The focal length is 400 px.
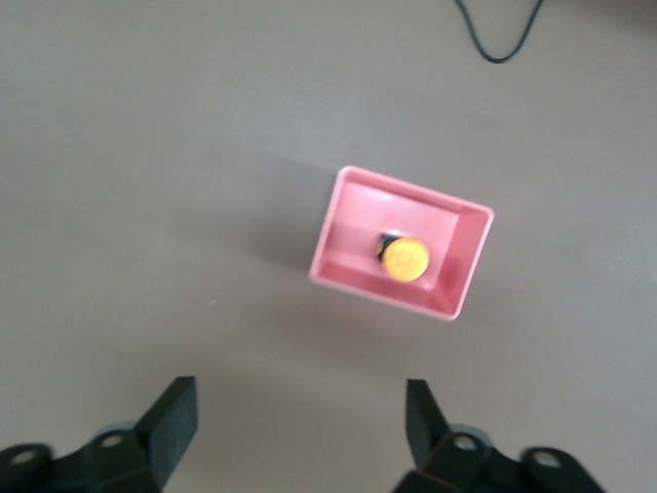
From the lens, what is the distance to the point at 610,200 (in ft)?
1.390

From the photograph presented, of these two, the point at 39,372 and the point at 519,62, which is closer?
the point at 519,62

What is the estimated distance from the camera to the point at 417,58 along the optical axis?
40.5cm

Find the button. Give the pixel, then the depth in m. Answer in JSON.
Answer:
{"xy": [404, 259], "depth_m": 0.349}

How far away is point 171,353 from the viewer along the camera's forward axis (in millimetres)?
456

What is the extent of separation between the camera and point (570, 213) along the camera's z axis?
426mm

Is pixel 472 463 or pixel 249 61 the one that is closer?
pixel 472 463

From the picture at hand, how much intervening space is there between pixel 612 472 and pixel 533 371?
0.165 meters

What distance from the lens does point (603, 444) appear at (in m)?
0.466

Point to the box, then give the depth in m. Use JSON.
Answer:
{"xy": [344, 241], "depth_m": 0.435}

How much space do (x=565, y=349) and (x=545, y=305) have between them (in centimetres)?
5.8

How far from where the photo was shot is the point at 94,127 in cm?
42.0

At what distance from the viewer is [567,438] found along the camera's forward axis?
465 mm

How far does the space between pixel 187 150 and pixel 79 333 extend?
0.246 metres

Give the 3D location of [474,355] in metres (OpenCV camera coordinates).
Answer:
(0.164, 0.123, 0.452)

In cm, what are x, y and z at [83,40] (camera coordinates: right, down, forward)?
(-25.6, -21.5, 40.7)

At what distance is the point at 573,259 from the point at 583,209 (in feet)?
0.182

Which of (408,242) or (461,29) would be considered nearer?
(408,242)

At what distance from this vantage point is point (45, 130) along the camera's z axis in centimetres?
42.1
